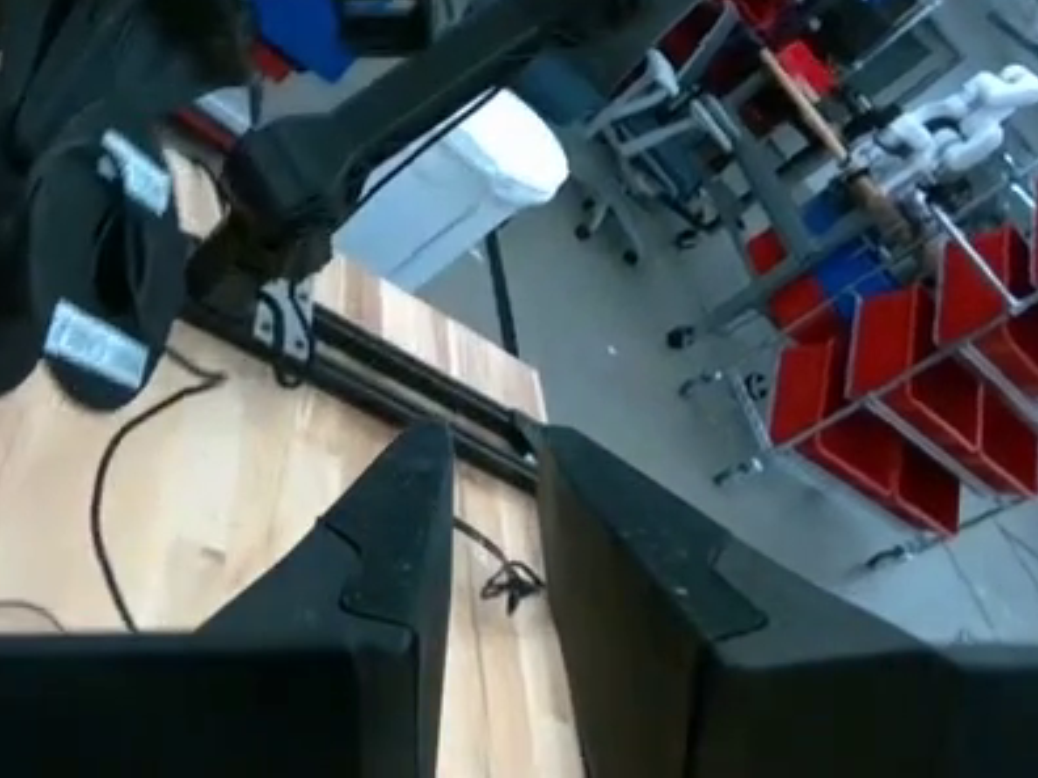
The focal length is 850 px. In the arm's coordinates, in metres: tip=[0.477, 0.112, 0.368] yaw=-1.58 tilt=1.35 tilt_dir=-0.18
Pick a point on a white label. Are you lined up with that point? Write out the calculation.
White label: at (90, 344)
Where the gripper would land if lowered straight down: below the image
Gap right in the image: about -0.045 m
Gap up in the image: about 0.058 m
Image right, in the arm's axes = (cos(yaw), sin(yaw)) = (cos(-1.58), sin(-1.58)) = (-0.009, -1.000)
Image up, in the arm's axes = (-sin(yaw), cos(yaw)) = (1.000, -0.009)
Move = gap right * image right + gap up * image up = -0.045 * (-0.009, -1.000) + 0.058 * (1.000, -0.009) = (0.058, 0.044) m
New position = tip + move = (0.477, 0.112) + (0.058, 0.044) = (0.535, 0.156) m
Length of the move = sqrt(0.058^2 + 0.044^2) = 0.073 m
Lined up (within 0.02 m)? 0.073 >= 0.02, so no
